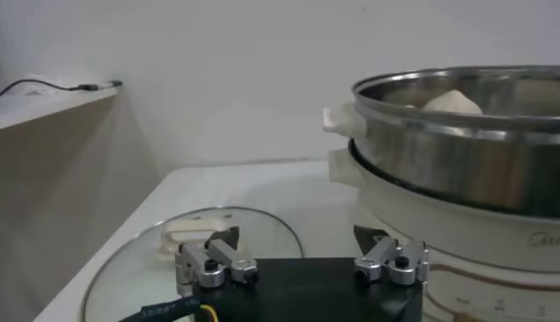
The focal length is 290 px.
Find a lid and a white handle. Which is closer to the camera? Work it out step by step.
Lid: pixel (133, 283), depth ≈ 37.9 cm
White handle: pixel (345, 122), depth ≈ 30.3 cm
Depths: 30.3 < 37.9
Closer: white handle
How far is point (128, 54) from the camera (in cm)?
63.0
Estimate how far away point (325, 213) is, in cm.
49.9
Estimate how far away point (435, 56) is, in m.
0.60
